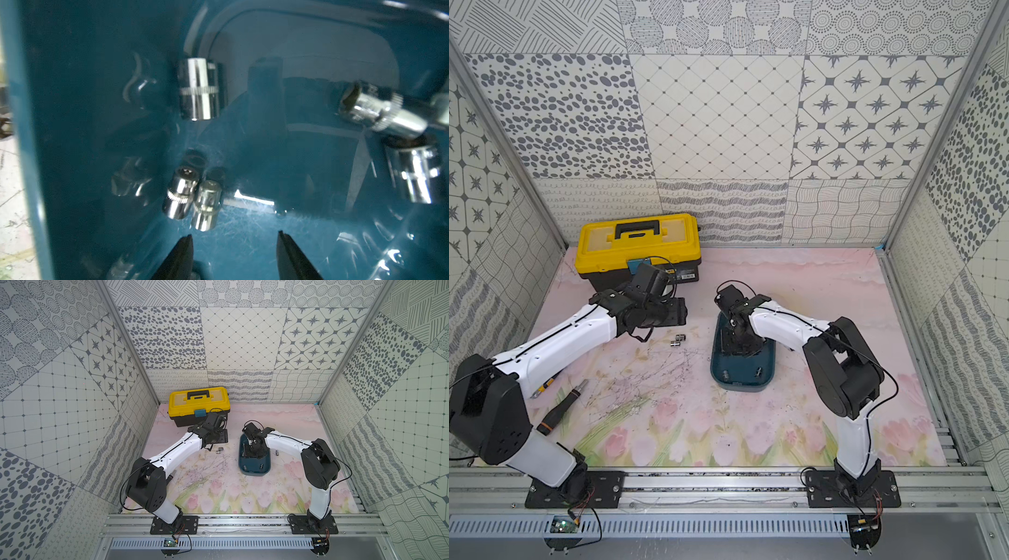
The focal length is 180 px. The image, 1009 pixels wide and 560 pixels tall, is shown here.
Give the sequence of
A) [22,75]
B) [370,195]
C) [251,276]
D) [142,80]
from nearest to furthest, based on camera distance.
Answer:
[22,75] < [142,80] < [370,195] < [251,276]

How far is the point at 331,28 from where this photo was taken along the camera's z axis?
0.268ft

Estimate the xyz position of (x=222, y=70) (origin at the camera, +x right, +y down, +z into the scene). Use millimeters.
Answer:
(0, -34, 95)

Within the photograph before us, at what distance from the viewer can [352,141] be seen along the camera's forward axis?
0.302 feet

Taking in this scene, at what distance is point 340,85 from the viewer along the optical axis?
0.087 m

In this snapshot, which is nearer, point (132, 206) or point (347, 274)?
point (132, 206)

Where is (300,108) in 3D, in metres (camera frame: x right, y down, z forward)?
(0.040, -0.015, 0.093)

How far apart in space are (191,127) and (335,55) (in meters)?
0.080

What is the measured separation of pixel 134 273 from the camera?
10.6 cm

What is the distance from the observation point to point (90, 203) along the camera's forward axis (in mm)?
66

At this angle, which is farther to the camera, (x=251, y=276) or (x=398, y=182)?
(x=251, y=276)

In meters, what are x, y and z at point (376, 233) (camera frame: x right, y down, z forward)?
(0.088, 0.051, 0.102)

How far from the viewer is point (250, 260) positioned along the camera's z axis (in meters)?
0.125

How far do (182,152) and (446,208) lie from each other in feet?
0.454

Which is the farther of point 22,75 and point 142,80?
point 142,80

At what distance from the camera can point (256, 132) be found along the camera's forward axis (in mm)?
101

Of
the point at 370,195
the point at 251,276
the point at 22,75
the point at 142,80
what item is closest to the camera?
the point at 22,75

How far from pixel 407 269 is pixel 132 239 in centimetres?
14.9

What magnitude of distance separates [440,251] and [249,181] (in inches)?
3.82

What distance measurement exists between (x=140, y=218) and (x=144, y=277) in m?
0.048

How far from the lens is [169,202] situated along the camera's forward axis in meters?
0.107

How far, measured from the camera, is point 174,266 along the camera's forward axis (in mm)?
72

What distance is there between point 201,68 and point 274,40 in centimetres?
3.8
